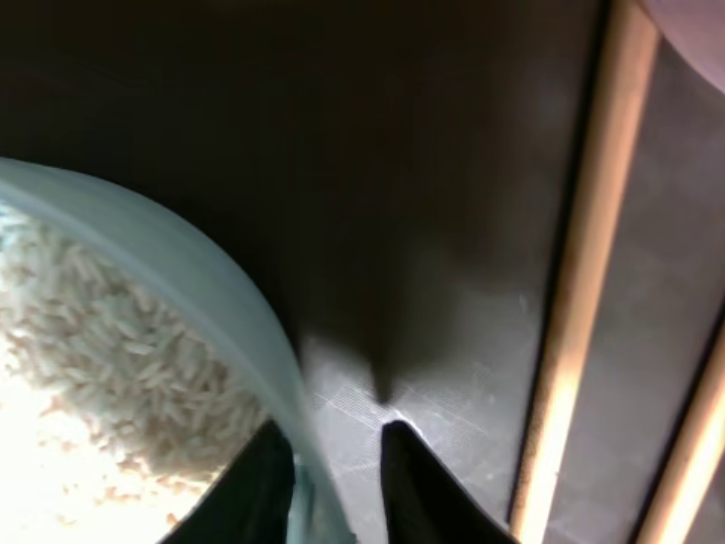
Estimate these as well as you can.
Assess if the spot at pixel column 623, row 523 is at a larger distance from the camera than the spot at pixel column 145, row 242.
yes
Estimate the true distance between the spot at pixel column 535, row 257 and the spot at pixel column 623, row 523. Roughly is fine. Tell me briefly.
It comes to 3 inches.
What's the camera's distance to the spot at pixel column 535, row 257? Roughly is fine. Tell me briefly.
4 inches from the camera.
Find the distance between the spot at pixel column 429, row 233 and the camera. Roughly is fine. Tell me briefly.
Somewhere near 4 inches.
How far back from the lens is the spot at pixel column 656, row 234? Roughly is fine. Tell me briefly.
I'd say 4 inches.
